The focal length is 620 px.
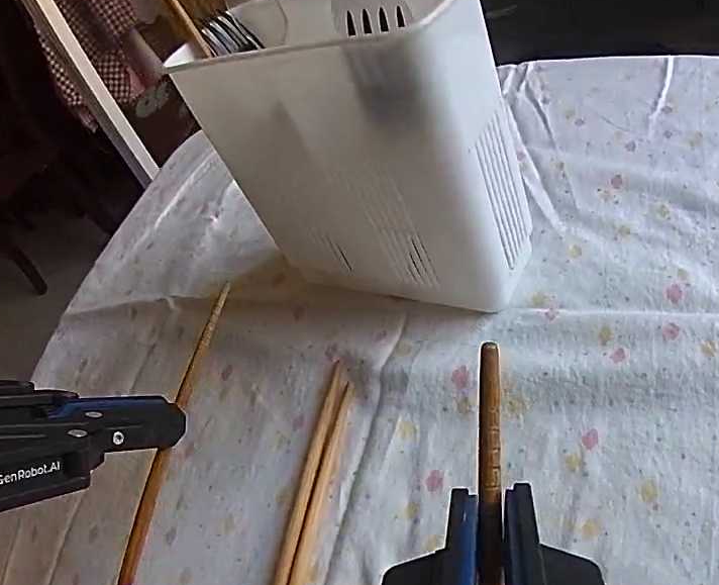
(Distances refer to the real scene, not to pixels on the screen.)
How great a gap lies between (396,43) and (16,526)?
0.361 meters

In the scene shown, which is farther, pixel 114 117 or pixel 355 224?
pixel 114 117

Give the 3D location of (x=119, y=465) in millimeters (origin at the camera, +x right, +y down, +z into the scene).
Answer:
(-144, 96, 338)

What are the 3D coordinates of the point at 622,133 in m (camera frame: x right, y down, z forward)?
(0.162, -0.104, 0.361)

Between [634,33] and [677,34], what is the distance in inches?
5.40

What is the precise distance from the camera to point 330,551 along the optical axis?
9.97 inches

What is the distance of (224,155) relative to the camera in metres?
0.301

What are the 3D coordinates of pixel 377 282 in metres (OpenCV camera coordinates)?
(0.009, -0.005, 0.330)

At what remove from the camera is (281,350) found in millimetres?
342

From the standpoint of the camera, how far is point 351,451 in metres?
0.282

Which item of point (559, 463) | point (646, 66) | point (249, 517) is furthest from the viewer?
point (646, 66)

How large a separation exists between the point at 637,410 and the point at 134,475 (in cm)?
26.7

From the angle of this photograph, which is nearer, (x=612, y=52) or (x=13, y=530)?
(x=13, y=530)

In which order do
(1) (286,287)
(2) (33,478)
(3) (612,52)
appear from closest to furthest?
(2) (33,478)
(1) (286,287)
(3) (612,52)

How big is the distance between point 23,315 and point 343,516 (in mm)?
2175

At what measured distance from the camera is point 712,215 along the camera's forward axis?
0.292m

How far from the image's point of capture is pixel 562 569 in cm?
8.7

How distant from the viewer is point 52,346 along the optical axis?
454 mm

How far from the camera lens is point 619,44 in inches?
66.77

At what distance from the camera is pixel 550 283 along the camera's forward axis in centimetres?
30.1

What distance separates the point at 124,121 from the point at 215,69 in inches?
41.09

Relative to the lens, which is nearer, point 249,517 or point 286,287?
point 249,517

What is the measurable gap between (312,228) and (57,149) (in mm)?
1721
